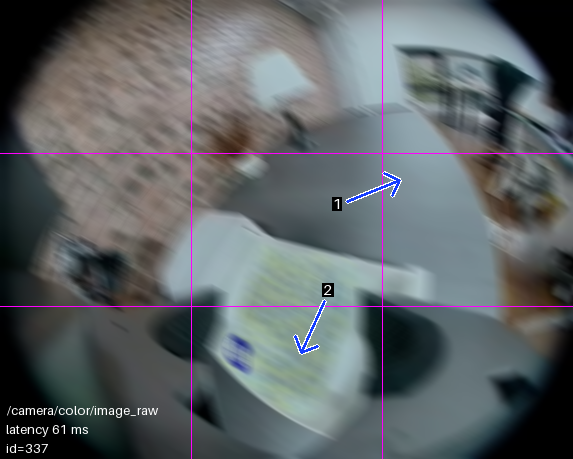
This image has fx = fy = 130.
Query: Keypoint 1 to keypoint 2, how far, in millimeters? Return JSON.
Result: {"result_mm": 309}
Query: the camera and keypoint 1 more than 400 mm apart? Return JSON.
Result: {"result": false}
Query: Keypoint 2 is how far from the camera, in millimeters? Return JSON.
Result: {"result_mm": 70}
